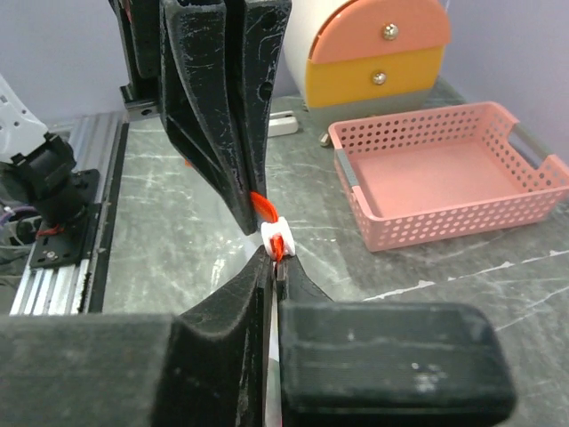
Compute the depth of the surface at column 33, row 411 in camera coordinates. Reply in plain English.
Its depth is about 0.029 m.
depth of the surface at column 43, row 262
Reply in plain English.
0.494 m.
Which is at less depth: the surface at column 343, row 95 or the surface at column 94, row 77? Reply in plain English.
The surface at column 343, row 95 is the nearer one.
